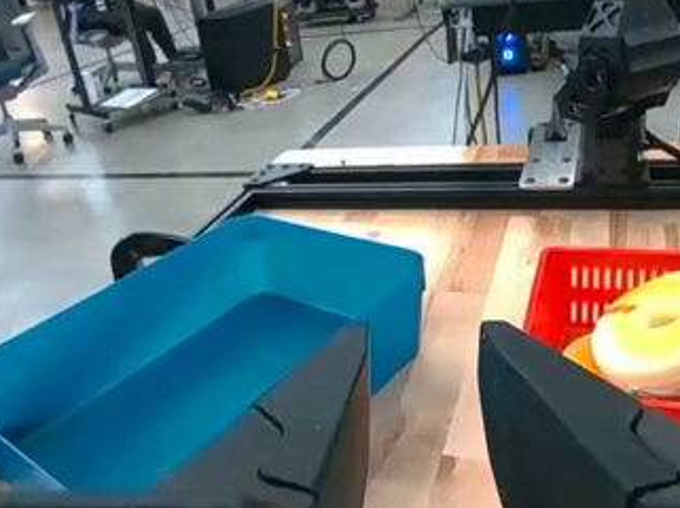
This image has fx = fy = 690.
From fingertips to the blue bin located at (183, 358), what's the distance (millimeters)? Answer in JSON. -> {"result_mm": 425}
